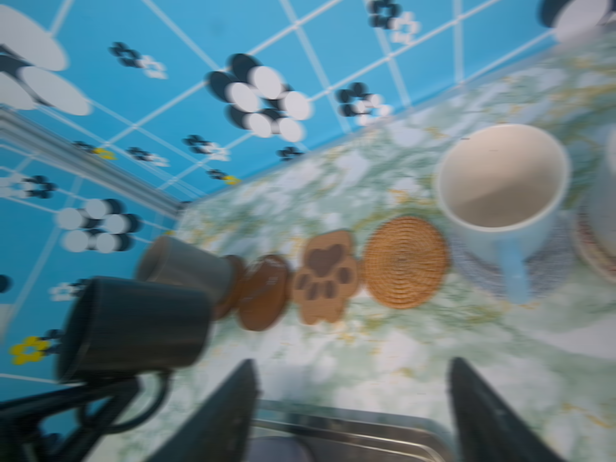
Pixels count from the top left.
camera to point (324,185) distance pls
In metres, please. about 0.442m
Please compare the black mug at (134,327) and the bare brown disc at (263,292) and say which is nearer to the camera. the black mug
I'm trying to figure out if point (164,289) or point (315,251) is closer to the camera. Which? point (164,289)
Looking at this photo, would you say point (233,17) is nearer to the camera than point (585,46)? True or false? false
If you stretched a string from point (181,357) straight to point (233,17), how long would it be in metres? about 0.404m
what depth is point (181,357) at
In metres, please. about 0.286m
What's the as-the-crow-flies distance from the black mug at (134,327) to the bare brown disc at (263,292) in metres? about 0.179m
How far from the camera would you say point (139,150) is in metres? about 0.658m
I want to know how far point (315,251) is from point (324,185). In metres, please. about 0.118m
